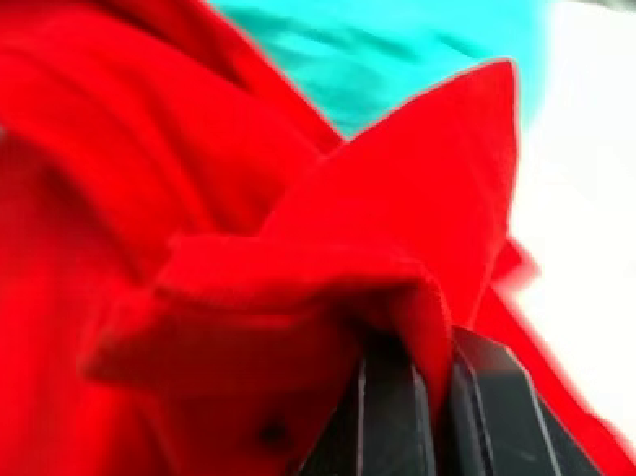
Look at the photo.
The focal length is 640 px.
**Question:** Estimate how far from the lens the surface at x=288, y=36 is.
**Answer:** 37.5 cm

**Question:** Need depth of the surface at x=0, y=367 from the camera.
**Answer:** 20.8 cm

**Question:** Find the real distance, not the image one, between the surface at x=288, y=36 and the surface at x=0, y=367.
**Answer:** 24.4 cm

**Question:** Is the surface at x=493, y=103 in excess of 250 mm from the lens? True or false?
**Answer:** false

